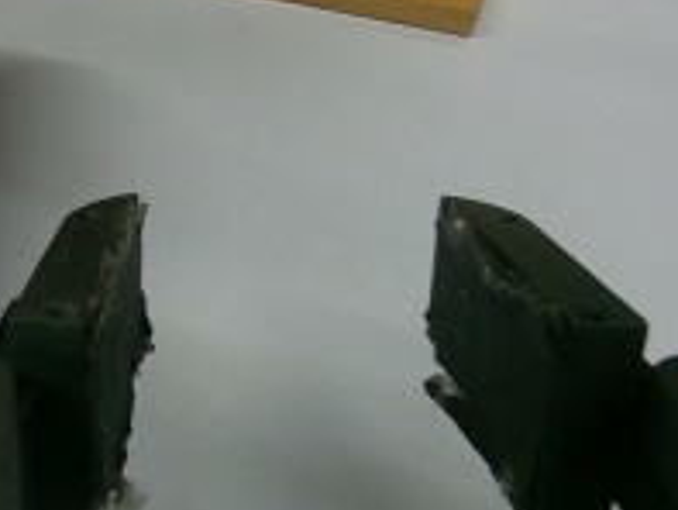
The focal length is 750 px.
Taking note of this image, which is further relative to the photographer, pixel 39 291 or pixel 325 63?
pixel 325 63

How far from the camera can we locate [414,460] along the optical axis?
0.489 feet

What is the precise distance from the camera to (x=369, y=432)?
152mm

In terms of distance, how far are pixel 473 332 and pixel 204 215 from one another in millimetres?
105

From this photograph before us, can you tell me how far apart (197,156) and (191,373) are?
6.3 centimetres

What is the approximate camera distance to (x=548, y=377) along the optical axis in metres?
0.075

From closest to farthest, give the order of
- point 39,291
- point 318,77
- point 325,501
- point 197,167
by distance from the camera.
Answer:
point 39,291
point 325,501
point 197,167
point 318,77

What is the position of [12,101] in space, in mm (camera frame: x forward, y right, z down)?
(202, -94, -44)

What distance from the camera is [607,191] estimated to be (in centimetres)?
19.3

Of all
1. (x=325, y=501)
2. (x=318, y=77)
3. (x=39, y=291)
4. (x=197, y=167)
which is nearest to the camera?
(x=39, y=291)

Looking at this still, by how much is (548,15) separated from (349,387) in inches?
5.54

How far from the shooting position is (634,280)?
0.583 ft

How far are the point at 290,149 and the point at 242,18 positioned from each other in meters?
0.060

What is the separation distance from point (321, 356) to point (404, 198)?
0.160ft

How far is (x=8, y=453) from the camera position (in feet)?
0.189

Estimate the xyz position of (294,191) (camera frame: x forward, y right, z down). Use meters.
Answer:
(0.188, -0.012, -0.016)

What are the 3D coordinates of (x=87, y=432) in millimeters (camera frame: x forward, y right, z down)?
(72, -25, 17)

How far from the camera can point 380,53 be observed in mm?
222

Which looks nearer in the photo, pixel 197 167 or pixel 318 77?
pixel 197 167

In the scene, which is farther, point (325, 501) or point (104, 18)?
point (104, 18)

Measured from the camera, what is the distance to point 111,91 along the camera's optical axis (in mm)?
207

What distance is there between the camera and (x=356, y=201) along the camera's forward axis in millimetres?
187

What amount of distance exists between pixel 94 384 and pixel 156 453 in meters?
0.080
